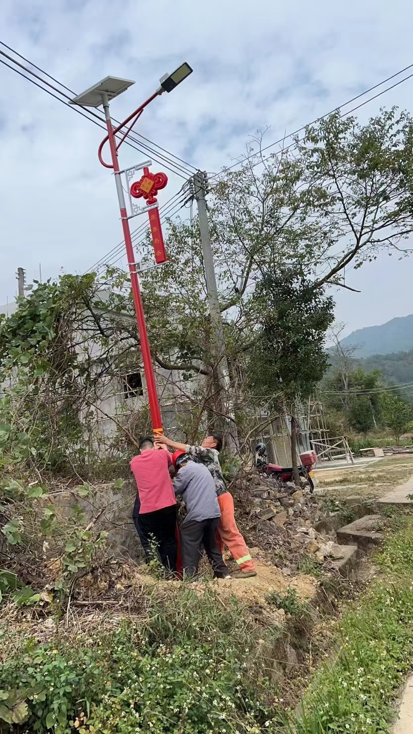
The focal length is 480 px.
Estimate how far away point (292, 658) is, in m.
3.668
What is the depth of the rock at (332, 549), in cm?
592.2
